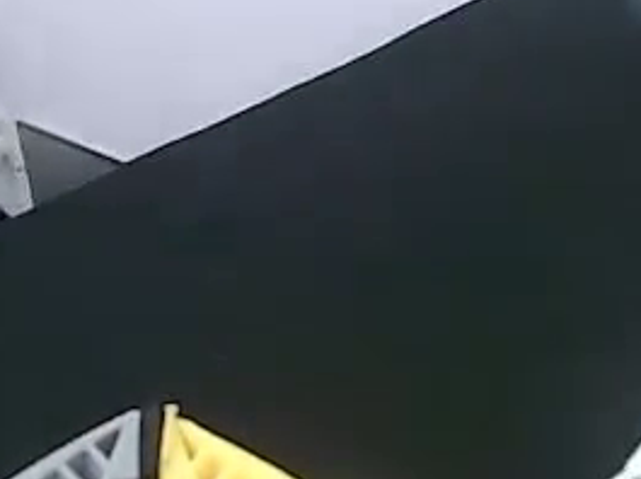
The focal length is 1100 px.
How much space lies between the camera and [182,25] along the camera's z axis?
1.093 meters

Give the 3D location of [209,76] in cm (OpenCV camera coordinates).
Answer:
(-11.2, -16.5, 110.3)

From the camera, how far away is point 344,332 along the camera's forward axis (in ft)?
1.516

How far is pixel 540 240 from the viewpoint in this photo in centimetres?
51.1

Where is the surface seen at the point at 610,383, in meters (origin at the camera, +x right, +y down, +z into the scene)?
(0.106, 0.053, 0.419)

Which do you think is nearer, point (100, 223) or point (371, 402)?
point (371, 402)

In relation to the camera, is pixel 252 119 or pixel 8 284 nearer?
pixel 8 284

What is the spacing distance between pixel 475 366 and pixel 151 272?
167mm

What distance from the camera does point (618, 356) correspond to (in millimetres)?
433

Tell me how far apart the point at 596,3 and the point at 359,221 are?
318 millimetres

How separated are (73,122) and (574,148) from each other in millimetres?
851

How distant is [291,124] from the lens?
649mm

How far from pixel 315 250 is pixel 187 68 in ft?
2.089

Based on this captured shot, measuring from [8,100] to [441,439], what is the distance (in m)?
1.123

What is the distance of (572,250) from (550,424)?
121 mm

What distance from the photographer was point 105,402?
43.3cm

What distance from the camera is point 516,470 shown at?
1.255 feet

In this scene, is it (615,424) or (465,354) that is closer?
(615,424)

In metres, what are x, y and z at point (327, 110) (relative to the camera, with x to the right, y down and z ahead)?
(0.004, -0.077, 0.661)

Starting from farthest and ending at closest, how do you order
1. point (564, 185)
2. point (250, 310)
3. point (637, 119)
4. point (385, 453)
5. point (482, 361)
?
1. point (637, 119)
2. point (564, 185)
3. point (250, 310)
4. point (482, 361)
5. point (385, 453)

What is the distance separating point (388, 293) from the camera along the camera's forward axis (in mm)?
485

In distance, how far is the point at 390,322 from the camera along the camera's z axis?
18.29 inches

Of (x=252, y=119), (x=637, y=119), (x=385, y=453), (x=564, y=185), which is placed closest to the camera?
(x=385, y=453)
